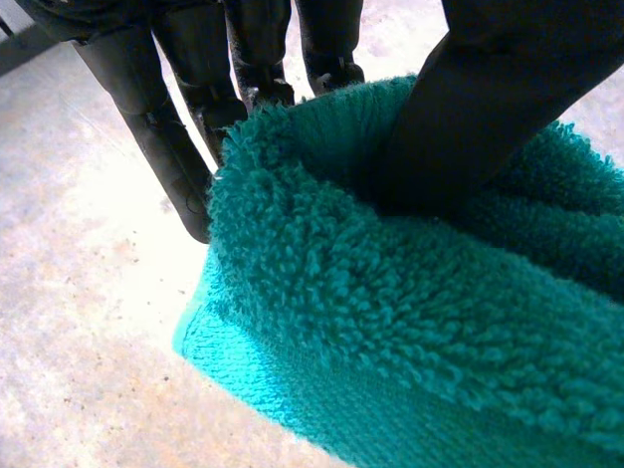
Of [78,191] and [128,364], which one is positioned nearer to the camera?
[128,364]

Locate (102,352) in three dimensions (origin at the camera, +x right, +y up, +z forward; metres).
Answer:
(-0.405, -0.230, 0.750)

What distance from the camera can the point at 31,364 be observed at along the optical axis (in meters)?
0.746

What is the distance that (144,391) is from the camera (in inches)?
28.12

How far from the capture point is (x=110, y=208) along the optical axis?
2.970 feet

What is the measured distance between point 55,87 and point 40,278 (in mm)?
605

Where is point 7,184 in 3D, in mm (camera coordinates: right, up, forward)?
(-745, 121, 952)

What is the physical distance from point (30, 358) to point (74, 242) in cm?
25.2

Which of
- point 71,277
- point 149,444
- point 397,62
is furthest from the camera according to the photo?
point 397,62

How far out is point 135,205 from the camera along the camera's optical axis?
907 millimetres

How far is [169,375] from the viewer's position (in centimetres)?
72.6

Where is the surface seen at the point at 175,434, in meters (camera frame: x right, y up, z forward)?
(-0.239, -0.352, 0.680)

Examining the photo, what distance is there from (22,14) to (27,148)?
1.445ft

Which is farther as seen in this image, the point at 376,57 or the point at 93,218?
the point at 376,57

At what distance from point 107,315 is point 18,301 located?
0.202 meters

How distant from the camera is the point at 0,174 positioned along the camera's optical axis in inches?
38.11

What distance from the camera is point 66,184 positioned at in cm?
94.4

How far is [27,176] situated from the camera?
961mm

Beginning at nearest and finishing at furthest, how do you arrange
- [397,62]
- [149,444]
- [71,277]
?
[149,444], [71,277], [397,62]

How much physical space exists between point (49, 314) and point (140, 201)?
0.300 meters

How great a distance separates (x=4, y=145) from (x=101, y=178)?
308mm

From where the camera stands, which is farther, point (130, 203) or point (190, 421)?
point (130, 203)

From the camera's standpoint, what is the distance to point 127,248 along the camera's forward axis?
0.854m
